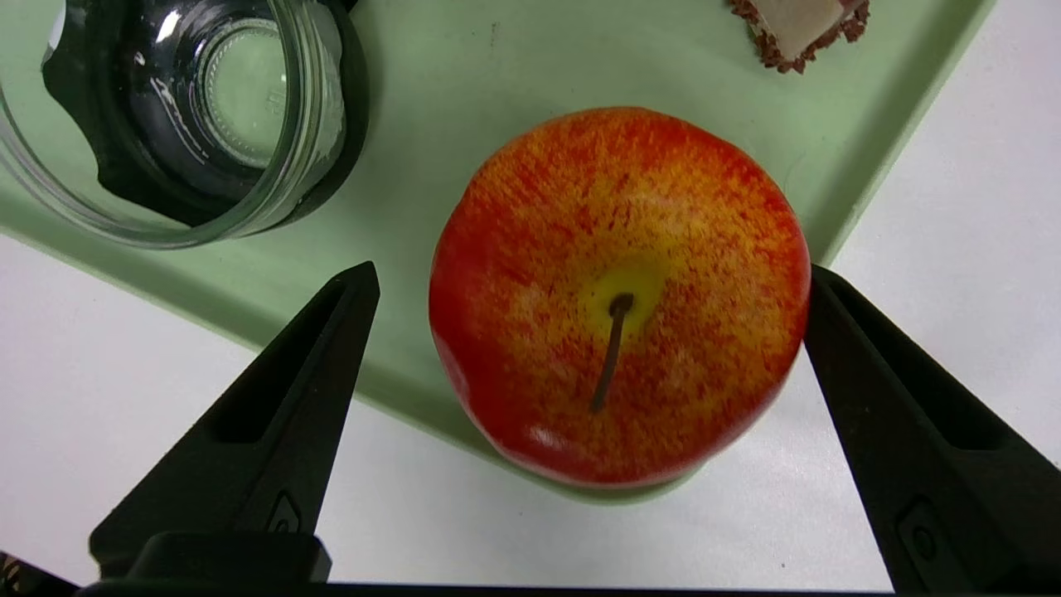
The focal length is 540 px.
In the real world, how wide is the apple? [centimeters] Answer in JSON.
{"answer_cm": 6.9}

